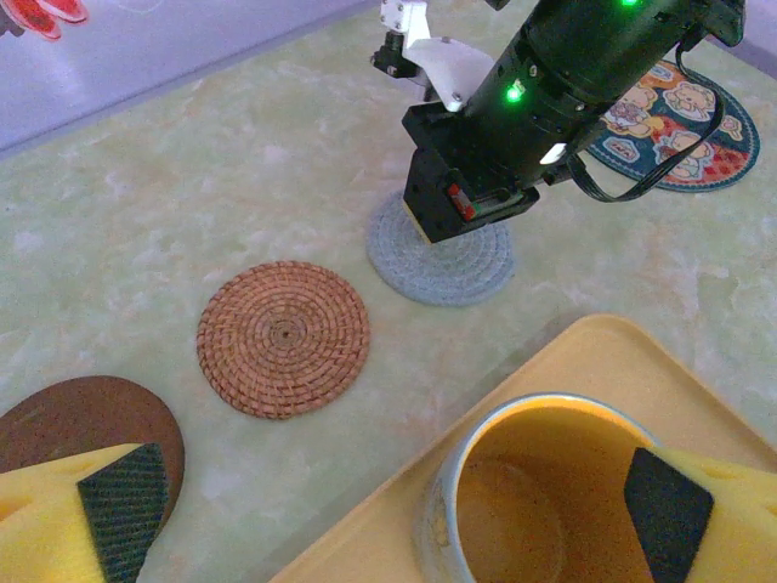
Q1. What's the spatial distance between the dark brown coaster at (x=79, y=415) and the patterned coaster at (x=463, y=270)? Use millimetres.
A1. roughly 250 mm

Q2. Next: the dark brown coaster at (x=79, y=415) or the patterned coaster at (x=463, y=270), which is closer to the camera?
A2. The dark brown coaster is nearer the lens.

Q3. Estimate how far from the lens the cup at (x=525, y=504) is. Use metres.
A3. It's about 0.25 m away.

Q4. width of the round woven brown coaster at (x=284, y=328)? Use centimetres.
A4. Close to 11 cm.

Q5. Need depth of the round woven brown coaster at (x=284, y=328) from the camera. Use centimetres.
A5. Close to 30 cm.

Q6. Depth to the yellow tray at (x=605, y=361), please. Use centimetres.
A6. 31 cm or so.

